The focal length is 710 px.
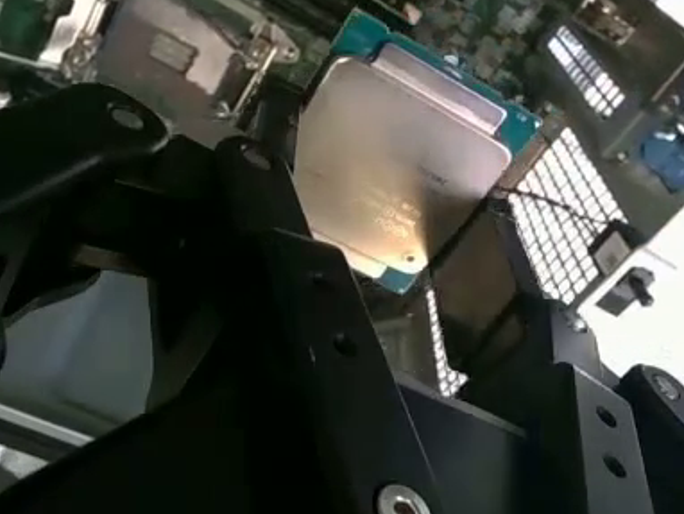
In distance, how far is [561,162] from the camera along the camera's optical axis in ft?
0.957

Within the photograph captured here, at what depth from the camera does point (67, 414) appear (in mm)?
271

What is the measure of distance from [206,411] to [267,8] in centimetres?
27.0

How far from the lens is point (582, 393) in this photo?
95 millimetres

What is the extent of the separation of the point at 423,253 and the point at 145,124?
0.231ft

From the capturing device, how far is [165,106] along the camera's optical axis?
0.340 m

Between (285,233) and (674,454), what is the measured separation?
64mm

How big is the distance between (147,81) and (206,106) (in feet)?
0.098

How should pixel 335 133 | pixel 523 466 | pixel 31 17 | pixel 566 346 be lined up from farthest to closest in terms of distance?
pixel 31 17 > pixel 335 133 > pixel 566 346 > pixel 523 466

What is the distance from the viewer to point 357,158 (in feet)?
0.460

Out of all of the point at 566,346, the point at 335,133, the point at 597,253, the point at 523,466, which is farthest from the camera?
the point at 597,253

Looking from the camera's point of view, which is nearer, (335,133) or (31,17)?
(335,133)

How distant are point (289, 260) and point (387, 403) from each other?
0.073 ft

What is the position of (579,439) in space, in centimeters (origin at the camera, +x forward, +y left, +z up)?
(8.5, -2.8, -2.2)

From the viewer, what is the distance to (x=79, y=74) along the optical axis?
33.0cm

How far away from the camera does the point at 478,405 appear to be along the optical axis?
11.6 centimetres

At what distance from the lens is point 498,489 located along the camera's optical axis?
0.266 ft

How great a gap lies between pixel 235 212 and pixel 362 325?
2.5cm

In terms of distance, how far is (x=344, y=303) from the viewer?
0.086 m

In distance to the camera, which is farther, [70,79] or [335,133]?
[70,79]

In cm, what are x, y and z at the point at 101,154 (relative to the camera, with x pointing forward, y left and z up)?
(9.5, 3.2, 1.4)

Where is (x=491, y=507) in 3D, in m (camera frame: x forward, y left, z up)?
(0.078, -0.016, -0.027)

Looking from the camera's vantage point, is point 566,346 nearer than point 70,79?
Yes
